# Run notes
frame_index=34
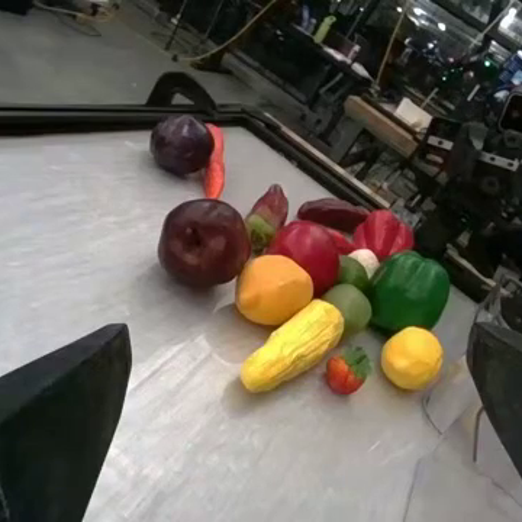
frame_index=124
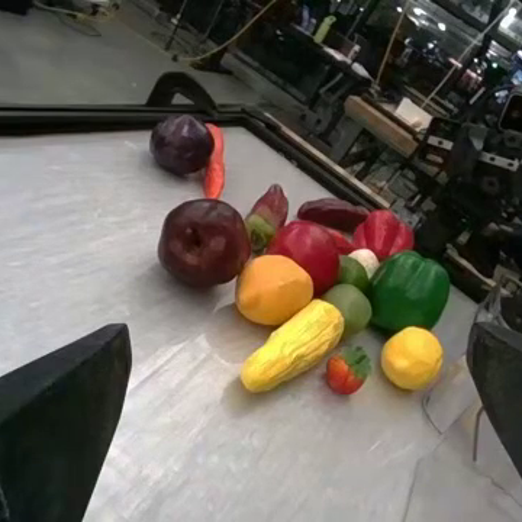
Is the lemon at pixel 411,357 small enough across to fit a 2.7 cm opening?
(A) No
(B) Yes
A
